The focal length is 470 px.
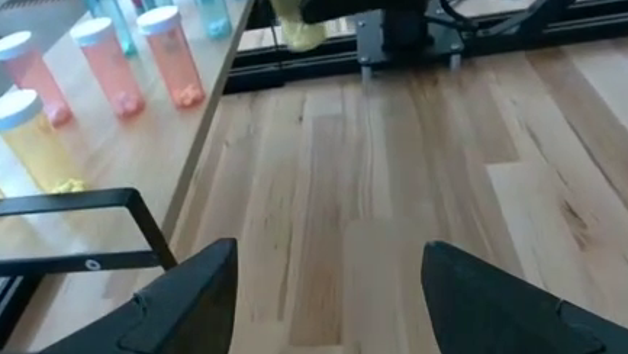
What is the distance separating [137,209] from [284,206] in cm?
24.0

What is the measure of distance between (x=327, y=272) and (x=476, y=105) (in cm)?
26.1

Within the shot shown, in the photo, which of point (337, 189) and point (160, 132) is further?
point (337, 189)

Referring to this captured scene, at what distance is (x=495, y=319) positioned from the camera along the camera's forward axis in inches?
3.05

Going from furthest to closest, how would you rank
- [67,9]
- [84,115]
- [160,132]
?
1. [67,9]
2. [84,115]
3. [160,132]

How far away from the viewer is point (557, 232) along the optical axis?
0.365 meters

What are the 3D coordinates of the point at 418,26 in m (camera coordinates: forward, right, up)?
(0.569, 0.124, 0.180)

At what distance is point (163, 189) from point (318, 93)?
0.359 metres

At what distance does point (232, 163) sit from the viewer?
1.643ft

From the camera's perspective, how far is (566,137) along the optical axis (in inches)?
17.57

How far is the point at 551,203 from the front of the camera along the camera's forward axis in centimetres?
38.8

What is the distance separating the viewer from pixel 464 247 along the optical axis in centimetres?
36.8

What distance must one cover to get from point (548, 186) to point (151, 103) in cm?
32.6

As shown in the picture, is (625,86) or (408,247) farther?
(625,86)

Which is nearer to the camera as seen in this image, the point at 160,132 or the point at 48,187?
the point at 48,187

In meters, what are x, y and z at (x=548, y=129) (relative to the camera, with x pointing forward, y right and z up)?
(0.458, 0.225, 0.045)

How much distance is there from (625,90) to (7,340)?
616mm

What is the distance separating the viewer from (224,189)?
1.544ft

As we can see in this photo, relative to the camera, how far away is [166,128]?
0.296m

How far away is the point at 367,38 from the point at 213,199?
0.302m

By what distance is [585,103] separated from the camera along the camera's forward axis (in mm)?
480

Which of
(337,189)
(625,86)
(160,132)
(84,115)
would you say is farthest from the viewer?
(625,86)

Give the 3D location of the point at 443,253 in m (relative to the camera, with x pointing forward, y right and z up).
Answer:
(0.099, 0.027, -0.016)
